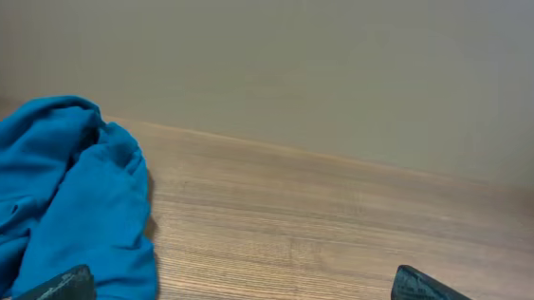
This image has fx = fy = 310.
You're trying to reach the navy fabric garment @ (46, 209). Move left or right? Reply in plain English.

I'm going with left.

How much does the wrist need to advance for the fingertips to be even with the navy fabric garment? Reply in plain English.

I'd say 18 centimeters.

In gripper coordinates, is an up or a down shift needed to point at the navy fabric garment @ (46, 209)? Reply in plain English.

It's down in the gripper's frame.

